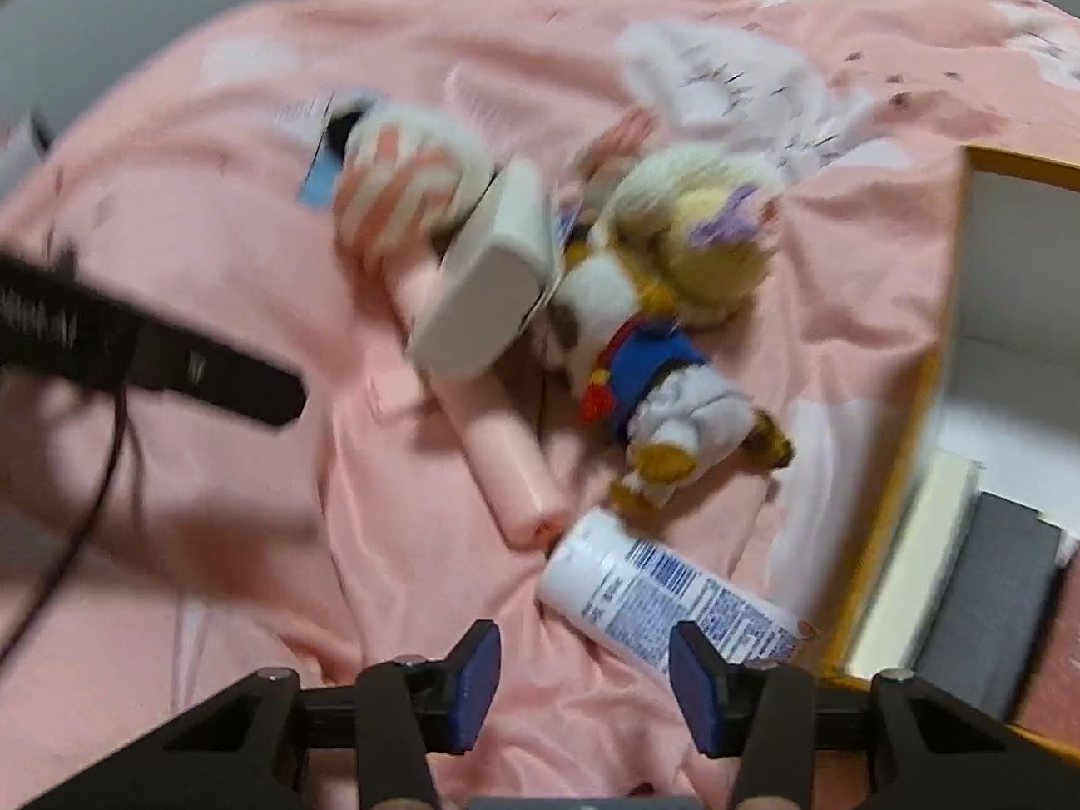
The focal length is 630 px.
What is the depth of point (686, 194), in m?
0.245
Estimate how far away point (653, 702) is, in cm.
21.1
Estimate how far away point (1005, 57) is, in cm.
43.4
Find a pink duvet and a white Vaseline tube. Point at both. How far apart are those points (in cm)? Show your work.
Pink duvet: at (345, 536), depth ≈ 24.0 cm
White Vaseline tube: at (622, 588), depth ≈ 22.0 cm
Gap in the image plane ≈ 11.2 cm
Depth gap = 24.0 - 22.0 = 2.0 cm
Distance = sqrt(gap in the image plane^2 + depth gap^2) = sqrt(11.2^2 + 2.0^2) = 11.4 cm
